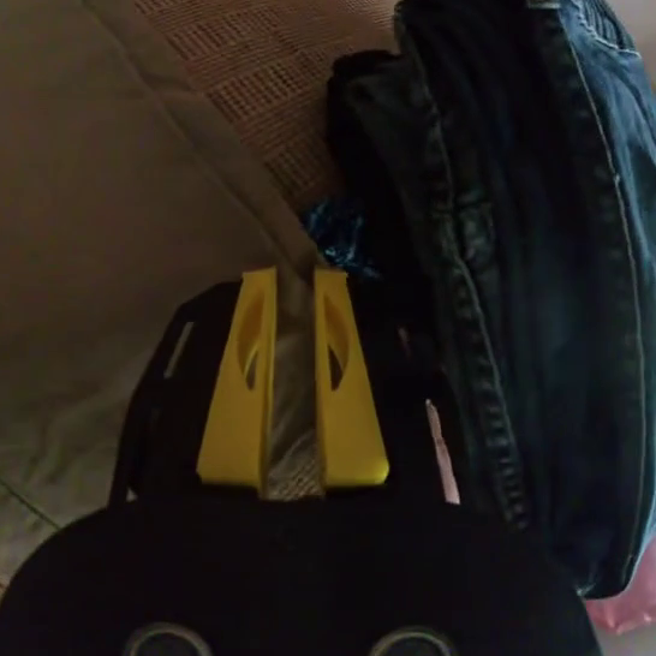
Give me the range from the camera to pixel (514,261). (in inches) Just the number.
5.7
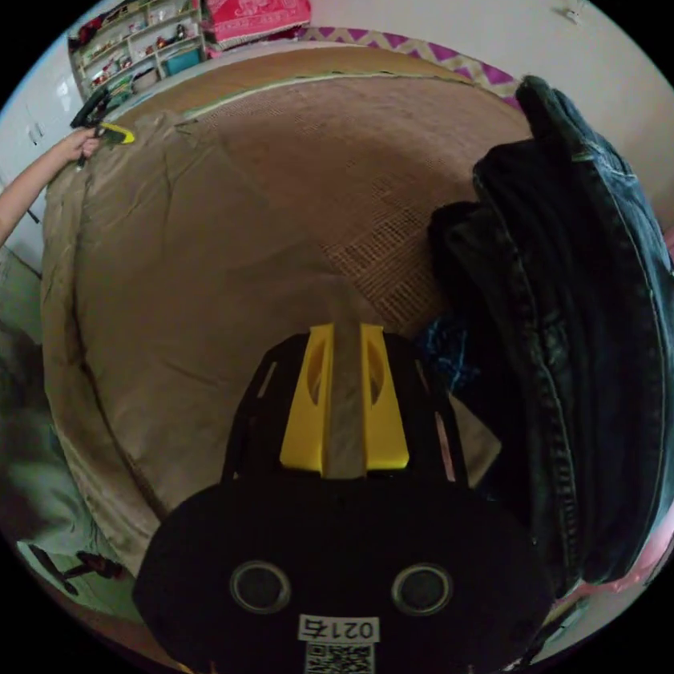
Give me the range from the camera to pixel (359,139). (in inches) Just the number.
11.8
